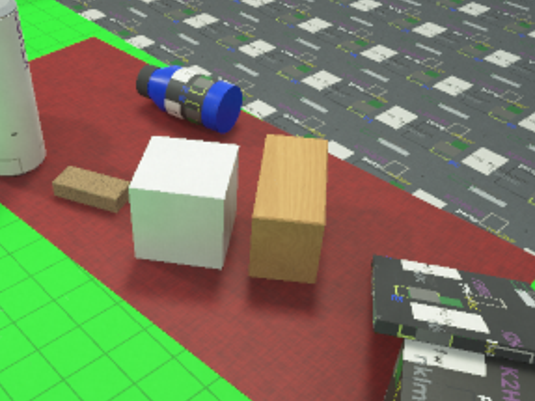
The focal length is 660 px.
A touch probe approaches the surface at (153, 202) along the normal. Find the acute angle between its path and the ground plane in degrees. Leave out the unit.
0
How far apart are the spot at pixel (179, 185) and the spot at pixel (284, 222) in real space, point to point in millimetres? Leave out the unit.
71
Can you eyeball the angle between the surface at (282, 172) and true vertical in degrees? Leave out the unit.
90
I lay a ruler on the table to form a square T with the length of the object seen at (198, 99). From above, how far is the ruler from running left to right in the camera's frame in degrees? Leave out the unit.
62
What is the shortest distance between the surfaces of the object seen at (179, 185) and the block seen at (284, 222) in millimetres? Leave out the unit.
17
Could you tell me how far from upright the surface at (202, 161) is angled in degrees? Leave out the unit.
90
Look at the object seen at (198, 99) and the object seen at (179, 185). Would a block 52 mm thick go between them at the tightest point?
yes
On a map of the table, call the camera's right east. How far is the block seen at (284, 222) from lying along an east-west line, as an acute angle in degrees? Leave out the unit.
85
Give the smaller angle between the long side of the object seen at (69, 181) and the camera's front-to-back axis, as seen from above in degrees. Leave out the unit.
74
